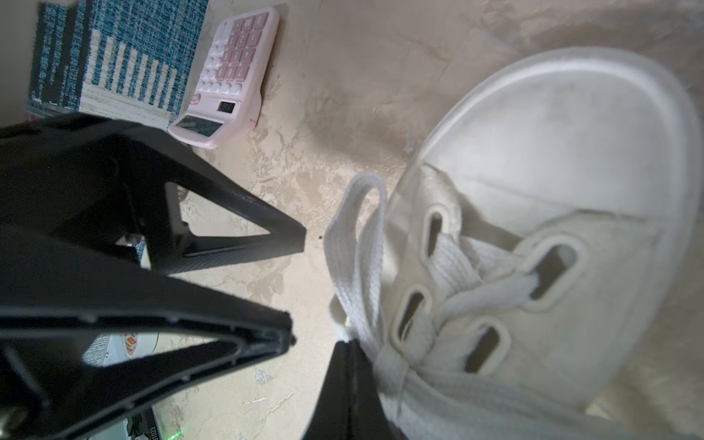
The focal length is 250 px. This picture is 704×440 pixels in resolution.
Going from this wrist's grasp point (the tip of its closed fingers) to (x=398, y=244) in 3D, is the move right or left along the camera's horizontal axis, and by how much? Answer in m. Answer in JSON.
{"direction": "right", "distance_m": 0.023}

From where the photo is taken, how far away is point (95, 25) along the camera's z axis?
34.3 centimetres

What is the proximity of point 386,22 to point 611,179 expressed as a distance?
0.540 feet

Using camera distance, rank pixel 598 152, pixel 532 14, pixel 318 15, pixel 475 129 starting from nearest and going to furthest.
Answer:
pixel 598 152
pixel 475 129
pixel 532 14
pixel 318 15

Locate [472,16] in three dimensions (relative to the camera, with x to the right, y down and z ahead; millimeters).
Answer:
(70, -106, 140)

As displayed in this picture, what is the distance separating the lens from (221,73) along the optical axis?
26.7 centimetres

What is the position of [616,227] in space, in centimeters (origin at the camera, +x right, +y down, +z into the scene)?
(7.2, 0.3, 6.6)

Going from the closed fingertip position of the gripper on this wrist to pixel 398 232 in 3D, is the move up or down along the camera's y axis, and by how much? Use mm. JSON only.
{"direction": "up", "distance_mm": 44}

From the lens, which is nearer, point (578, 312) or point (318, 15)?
point (578, 312)

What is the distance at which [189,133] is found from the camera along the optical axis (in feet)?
0.845

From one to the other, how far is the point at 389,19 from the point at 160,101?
0.441m

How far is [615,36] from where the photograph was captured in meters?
0.105

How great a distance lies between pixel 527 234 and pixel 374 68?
14.9cm

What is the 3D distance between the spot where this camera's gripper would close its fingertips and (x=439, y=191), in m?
0.070

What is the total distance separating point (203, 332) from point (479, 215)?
0.094m

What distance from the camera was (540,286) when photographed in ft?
0.238

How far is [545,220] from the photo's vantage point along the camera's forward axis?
75 mm

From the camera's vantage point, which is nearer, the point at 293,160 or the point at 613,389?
the point at 613,389

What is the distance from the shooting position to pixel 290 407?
205 millimetres

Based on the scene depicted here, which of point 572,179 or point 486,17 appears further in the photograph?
point 486,17

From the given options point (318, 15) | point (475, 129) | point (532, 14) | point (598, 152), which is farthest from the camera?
point (318, 15)

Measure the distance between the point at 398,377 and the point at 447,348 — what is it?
18mm

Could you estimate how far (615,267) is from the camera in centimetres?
6.7

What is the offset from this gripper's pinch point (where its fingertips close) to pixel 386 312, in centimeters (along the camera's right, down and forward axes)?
(1.6, -1.4, 0.5)

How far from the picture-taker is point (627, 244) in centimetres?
6.6

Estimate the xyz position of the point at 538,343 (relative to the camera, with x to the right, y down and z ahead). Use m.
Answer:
(0.054, 0.034, 0.071)

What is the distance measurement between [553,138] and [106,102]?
556 mm
